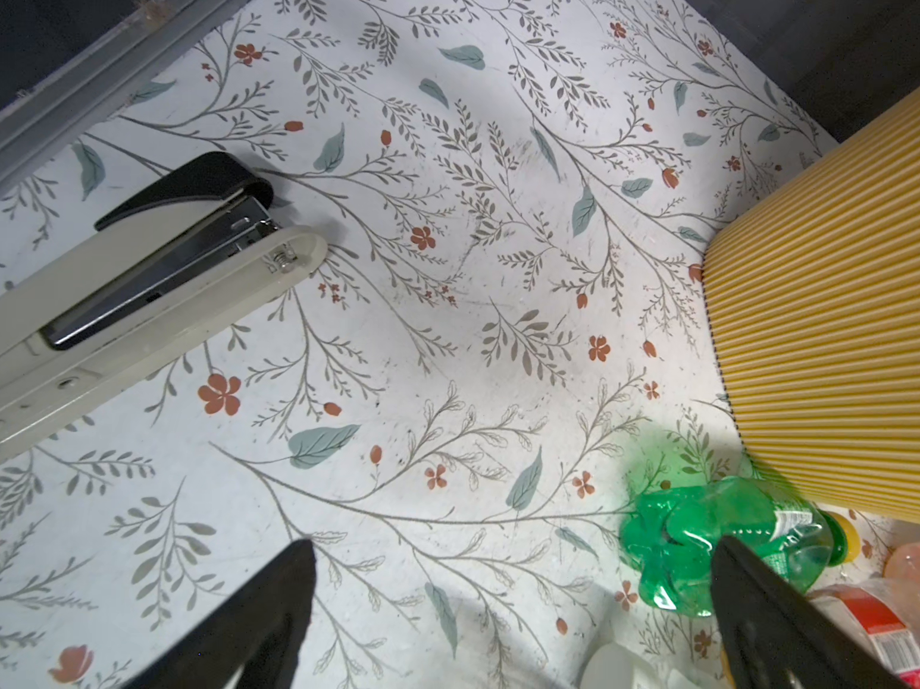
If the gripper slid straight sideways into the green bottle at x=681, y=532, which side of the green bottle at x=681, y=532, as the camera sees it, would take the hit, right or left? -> left
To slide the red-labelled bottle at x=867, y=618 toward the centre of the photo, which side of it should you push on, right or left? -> right
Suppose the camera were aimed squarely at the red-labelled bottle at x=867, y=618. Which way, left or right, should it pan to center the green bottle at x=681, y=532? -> left
